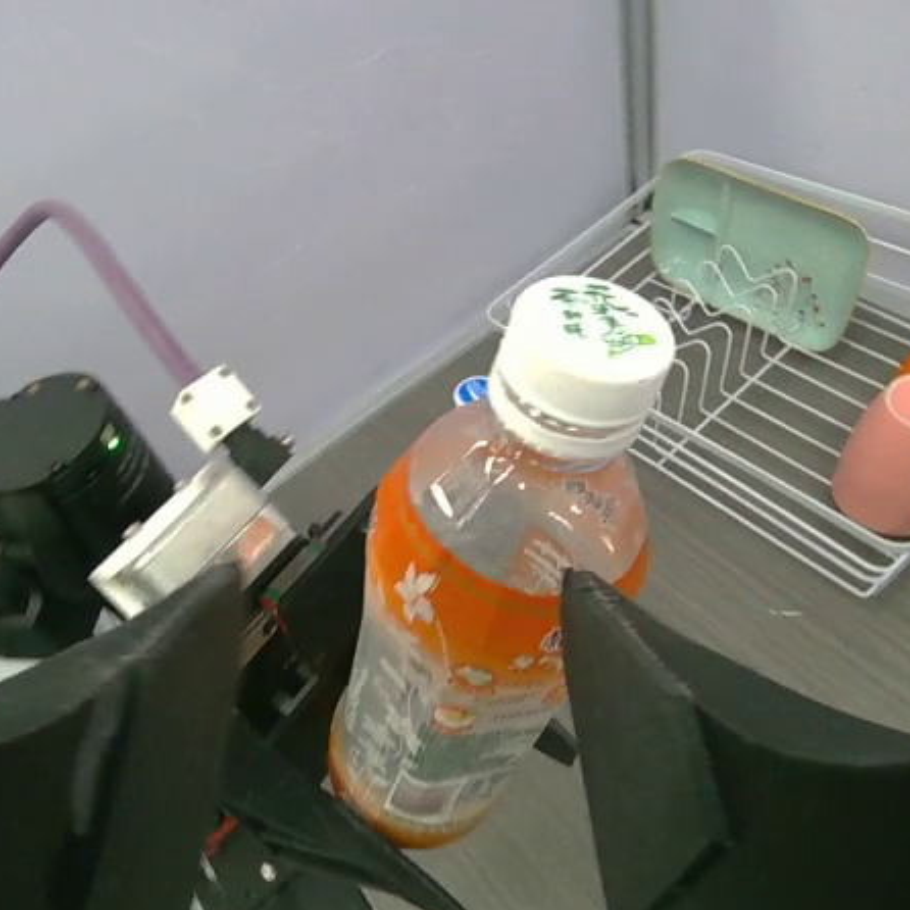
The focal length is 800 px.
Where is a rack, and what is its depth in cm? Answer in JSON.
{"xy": [751, 419], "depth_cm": 71.3}
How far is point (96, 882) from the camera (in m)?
0.083
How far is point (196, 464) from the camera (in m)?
0.840
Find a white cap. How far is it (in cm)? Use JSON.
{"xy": [584, 358], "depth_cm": 13.1}
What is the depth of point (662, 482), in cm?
70.4
